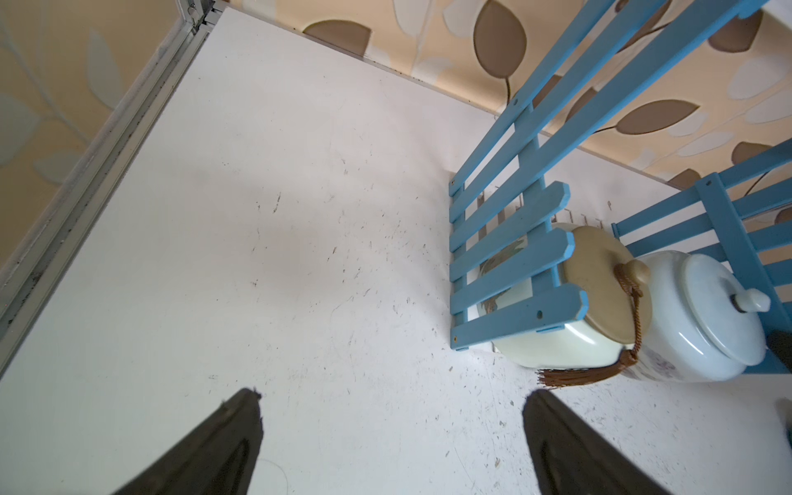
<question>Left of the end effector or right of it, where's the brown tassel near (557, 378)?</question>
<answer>right</answer>
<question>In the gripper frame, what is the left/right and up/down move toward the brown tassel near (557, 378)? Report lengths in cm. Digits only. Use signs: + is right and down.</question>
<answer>16.6, 15.4</answer>
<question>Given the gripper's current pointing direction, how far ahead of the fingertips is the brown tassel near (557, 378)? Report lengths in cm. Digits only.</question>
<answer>13.3</answer>
